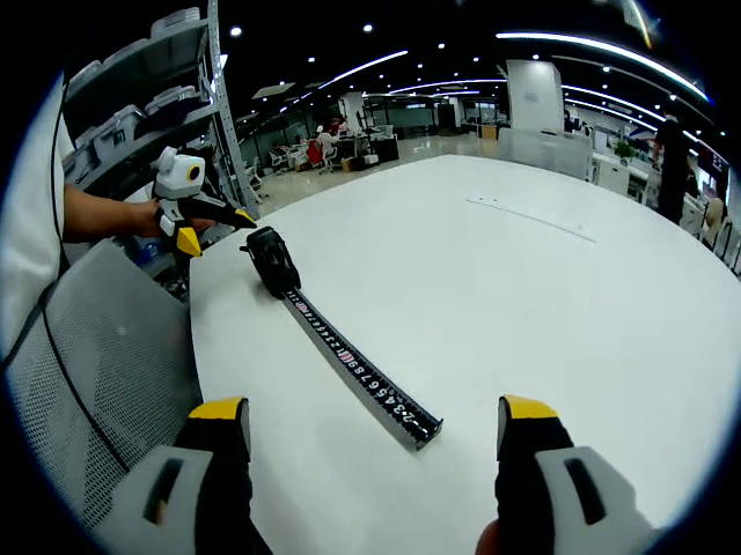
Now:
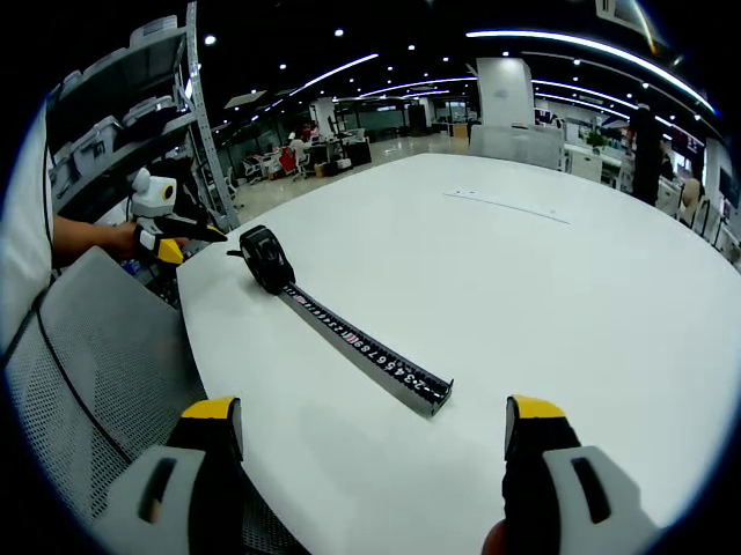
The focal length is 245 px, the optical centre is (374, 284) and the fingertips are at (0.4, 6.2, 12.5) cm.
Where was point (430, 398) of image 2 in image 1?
[416, 434]
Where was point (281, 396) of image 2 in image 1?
[274, 408]
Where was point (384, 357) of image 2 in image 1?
[377, 383]
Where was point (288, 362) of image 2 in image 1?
[283, 374]
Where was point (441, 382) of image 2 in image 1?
[431, 418]
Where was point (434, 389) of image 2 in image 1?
[422, 425]
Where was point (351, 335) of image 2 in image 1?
[347, 354]
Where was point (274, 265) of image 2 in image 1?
[279, 269]
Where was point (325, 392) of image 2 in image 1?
[315, 411]
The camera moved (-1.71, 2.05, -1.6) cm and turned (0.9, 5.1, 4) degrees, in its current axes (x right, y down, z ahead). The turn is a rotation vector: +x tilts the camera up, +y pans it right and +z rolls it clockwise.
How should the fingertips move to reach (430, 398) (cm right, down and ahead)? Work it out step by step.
Same point in image 1: (416, 434)
Lens distortion: too large to triangulate
Estimated depth ≈ 15.8 cm
Right of the camera ≈ 3.9 cm
Down from the camera ≈ 8.1 cm
Offset = (right, down, depth) − fingertips = (3.9, 8.1, 15.8) − (0.4, 6.2, 12.5) = (3.5, 1.9, 3.3) cm
Between the fingers? no
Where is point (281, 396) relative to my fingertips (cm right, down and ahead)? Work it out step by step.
Same point in image 1: (274, 408)
Lens distortion: too large to triangulate
Estimated depth ≈ 19.2 cm
Right of the camera ≈ -8.3 cm
Down from the camera ≈ 9.9 cm
Offset = (right, down, depth) − fingertips = (-8.3, 9.9, 19.2) − (0.4, 6.2, 12.5) = (-8.7, 3.7, 6.7) cm
Between the fingers? no
